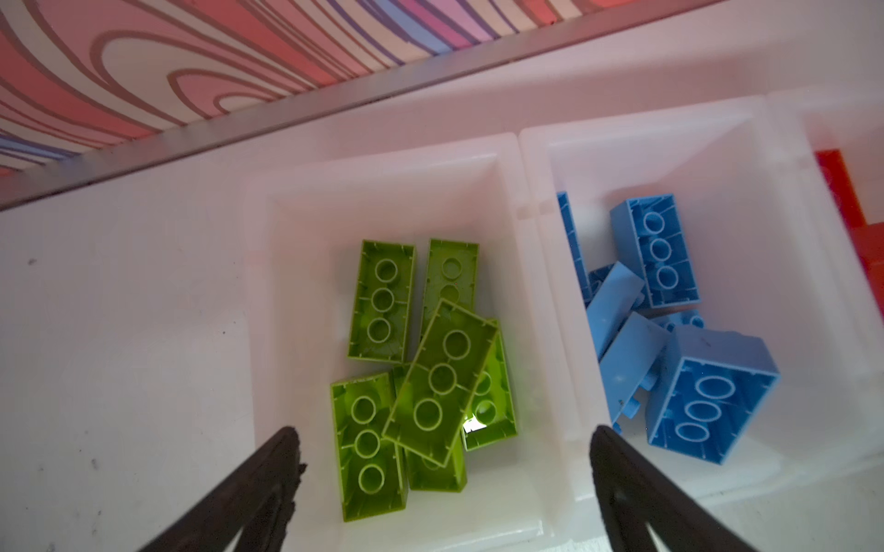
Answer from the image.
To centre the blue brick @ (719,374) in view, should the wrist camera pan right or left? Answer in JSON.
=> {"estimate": "right"}
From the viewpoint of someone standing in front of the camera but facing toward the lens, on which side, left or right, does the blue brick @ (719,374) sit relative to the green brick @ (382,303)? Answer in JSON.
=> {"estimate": "left"}
